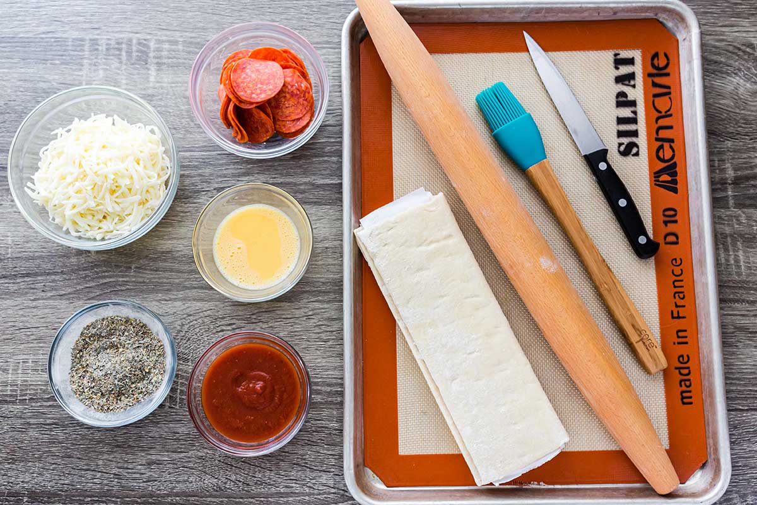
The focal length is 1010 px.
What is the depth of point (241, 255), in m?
0.92
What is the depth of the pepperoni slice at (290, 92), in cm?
90.8
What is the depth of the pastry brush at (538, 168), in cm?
90.3
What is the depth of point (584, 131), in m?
0.91
